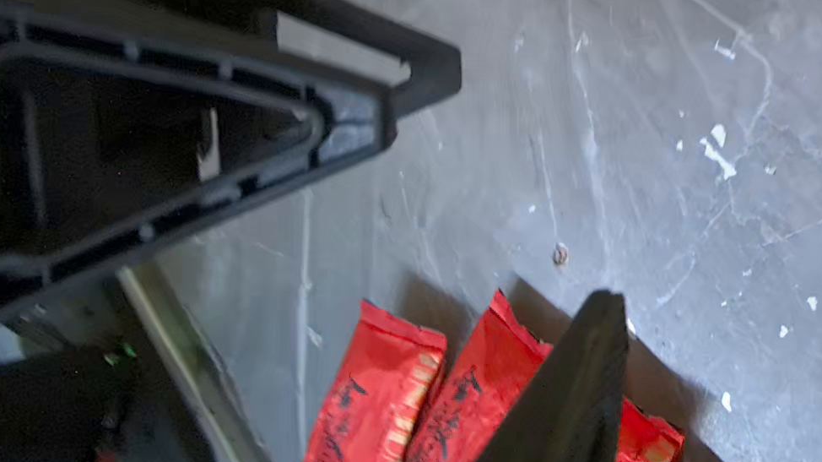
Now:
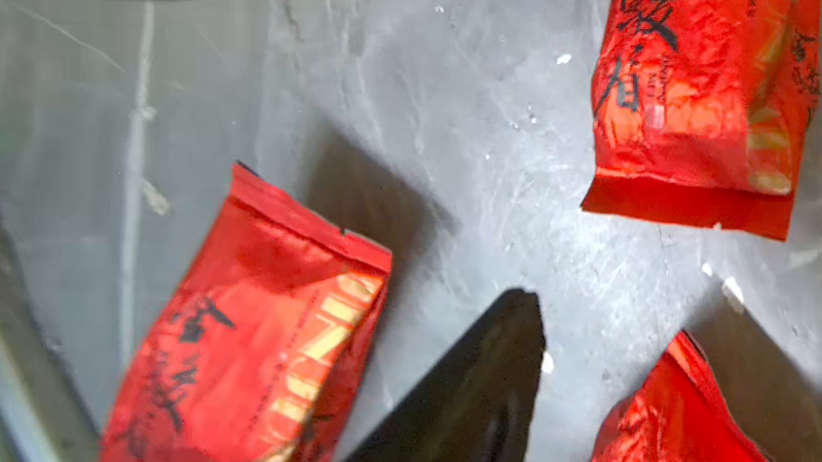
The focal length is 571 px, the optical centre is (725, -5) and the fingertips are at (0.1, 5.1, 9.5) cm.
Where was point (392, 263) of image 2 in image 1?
[446, 344]
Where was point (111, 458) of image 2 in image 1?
out of view
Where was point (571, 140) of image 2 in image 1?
[538, 256]
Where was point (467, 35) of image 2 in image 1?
[480, 204]
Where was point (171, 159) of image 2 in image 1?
[322, 311]
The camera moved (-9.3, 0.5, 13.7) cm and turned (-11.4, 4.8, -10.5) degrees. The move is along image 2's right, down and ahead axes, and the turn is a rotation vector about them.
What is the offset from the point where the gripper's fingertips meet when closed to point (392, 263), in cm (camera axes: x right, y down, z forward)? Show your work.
In image 1: (446, 344)
Lens distortion: small, but non-square pixels can throw off triangulation
Estimated depth ~ 15.7 cm
Right of the camera ~ -9.2 cm
Down from the camera ~ 6.9 cm
From the fingertips = (right, down, depth) - fingertips = (-9.2, 6.9, 15.7) - (0.1, 5.1, 9.5) = (-9.3, 1.8, 6.2) cm
Between the fingers? no
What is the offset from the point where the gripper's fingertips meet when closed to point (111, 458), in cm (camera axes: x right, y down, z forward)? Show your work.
In image 1: out of view, so can't triangulate
Estimated depth ~ 15.6 cm
Right of the camera ~ -16.8 cm
Down from the camera ~ 11.8 cm
From the fingertips = (right, down, depth) - fingertips = (-16.8, 11.8, 15.6) - (0.1, 5.1, 9.5) = (-16.9, 6.7, 6.1) cm
Between the fingers? no
